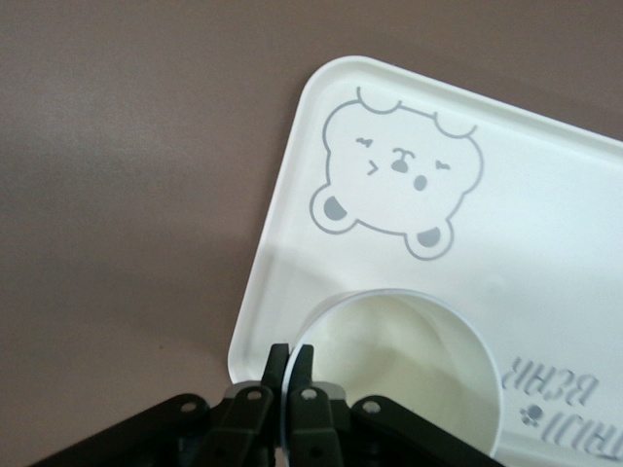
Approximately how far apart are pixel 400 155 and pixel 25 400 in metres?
0.283

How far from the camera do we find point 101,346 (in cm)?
23.8

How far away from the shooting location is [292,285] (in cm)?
23.6

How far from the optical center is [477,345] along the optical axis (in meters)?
0.152

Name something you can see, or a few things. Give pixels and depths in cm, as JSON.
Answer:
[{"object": "cup", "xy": [409, 370], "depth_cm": 19.3}, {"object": "tray", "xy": [545, 195], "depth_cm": 24.3}]

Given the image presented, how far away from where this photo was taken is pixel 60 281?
0.765ft

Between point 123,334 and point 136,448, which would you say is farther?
point 123,334

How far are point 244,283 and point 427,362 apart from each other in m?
0.118

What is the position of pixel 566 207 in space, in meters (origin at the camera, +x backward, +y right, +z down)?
(-0.244, 0.164, -0.020)

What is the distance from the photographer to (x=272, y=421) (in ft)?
0.390

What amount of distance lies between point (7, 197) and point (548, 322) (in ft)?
1.161

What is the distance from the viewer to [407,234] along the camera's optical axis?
239mm

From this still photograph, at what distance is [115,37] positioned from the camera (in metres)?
0.222

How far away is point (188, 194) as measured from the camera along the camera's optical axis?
0.763 ft

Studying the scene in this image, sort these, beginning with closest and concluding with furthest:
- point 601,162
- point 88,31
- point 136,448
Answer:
1. point 136,448
2. point 88,31
3. point 601,162

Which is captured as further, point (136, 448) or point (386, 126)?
point (386, 126)

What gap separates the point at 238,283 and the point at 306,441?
0.156m

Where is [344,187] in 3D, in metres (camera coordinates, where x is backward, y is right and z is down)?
(-0.234, 0.018, -0.031)
